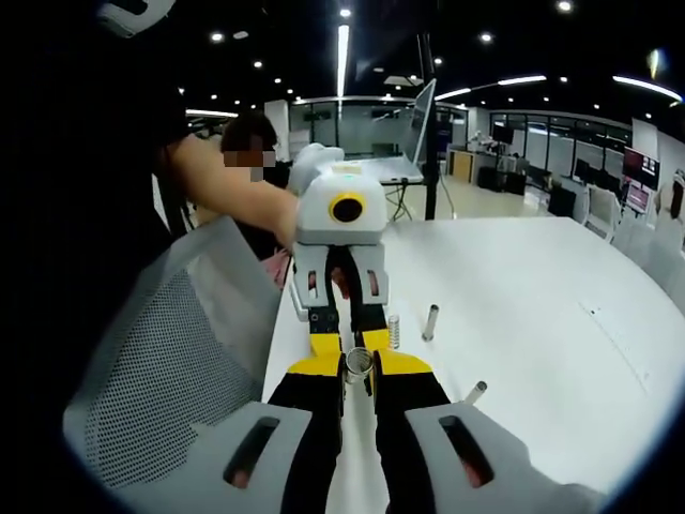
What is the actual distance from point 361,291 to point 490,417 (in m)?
0.209

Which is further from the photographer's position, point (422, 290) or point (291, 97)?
point (291, 97)

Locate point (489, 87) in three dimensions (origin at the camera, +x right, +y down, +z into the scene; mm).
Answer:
(3286, -3946, 3510)

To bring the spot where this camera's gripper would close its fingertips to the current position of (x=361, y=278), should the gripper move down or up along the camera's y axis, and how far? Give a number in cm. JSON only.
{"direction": "up", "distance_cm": 4.1}

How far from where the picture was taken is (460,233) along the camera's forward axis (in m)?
0.574

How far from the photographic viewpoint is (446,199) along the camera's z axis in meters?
3.468

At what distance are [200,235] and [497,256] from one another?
0.590m

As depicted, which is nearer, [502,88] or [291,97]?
[502,88]

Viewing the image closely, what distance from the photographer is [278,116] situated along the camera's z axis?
4876mm

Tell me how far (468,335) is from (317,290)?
23.6cm

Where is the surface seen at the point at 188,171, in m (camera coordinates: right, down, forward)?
(-0.239, -0.121, 0.257)

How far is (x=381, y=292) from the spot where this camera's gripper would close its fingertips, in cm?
6.8

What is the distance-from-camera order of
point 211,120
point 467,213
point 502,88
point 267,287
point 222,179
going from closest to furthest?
point 222,179 → point 267,287 → point 467,213 → point 502,88 → point 211,120

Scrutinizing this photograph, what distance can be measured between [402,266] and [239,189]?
332mm

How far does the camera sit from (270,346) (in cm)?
30.7

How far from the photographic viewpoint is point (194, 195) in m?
0.273

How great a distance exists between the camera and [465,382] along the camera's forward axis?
0.703 feet

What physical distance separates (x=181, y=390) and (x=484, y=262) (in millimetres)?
564

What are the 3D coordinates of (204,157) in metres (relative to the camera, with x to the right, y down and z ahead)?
(-0.215, -0.142, 0.263)

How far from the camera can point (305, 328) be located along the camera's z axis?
31.5 centimetres

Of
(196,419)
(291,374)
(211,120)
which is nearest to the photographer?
(291,374)

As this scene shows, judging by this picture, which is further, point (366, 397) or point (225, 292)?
point (225, 292)

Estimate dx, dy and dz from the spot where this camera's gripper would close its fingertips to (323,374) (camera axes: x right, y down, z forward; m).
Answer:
(-0.015, -0.011, -0.040)

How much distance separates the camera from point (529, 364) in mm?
210

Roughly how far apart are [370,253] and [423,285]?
0.229 meters

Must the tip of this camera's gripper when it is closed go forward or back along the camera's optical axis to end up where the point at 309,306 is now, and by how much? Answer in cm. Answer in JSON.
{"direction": "forward", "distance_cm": 4.1}

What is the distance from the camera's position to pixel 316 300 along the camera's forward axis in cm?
17.0
